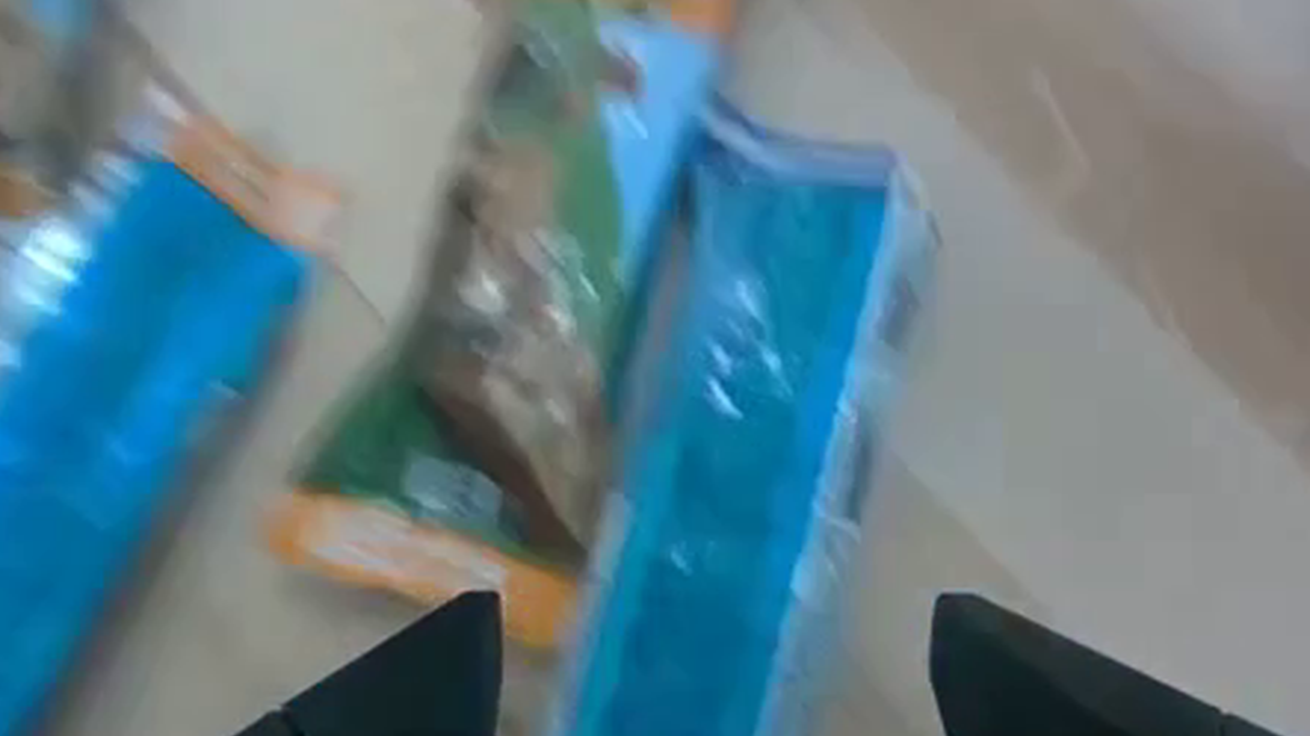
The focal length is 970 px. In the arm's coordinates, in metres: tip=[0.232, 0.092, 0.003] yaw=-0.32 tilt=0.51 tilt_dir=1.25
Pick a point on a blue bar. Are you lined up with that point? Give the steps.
Blue bar: at (711, 607)
Where the gripper would land: (710, 625)
Gap right in the picture ~ 0.000 m
Gap up in the picture ~ 0.003 m
Picture right, in the arm's axes = (cos(yaw), sin(yaw)) = (cos(-0.32), sin(-0.32)) = (0.949, -0.315)
Picture up, in the arm's axes = (-sin(yaw), cos(yaw)) = (0.315, 0.949)
Move = gap right * picture right + gap up * picture up = 0.000 * (0.949, -0.315) + 0.003 * (0.315, 0.949) = (0.001, 0.003) m
Target = tip + move = (0.232, 0.092) + (0.001, 0.003) = (0.233, 0.095) m
Length of the move = sqrt(0.001**2 + 0.003**2) = 0.003 m
Lined up (within 0.02 m)? 0.003 < 0.02, so yes
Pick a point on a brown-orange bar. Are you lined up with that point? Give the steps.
Brown-orange bar: at (521, 370)
Where the gripper would land: (710, 625)
Gap right in the picture ~ -0.025 m
Gap up in the picture ~ 0.033 m
Picture right, in the arm's axes = (cos(yaw), sin(yaw)) = (cos(-0.32), sin(-0.32)) = (0.949, -0.315)
Picture up, in the arm's axes = (-sin(yaw), cos(yaw)) = (0.315, 0.949)
Move = gap right * picture right + gap up * picture up = -0.025 * (0.949, -0.315) + 0.033 * (0.315, 0.949) = (-0.013, 0.039) m
Target = tip + move = (0.232, 0.092) + (-0.013, 0.039) = (0.219, 0.131) m
Length of the move = sqrt((-0.013)**2 + 0.039**2) = 0.041 m
Lined up (within 0.02 m)? 0.041 >= 0.02, so no
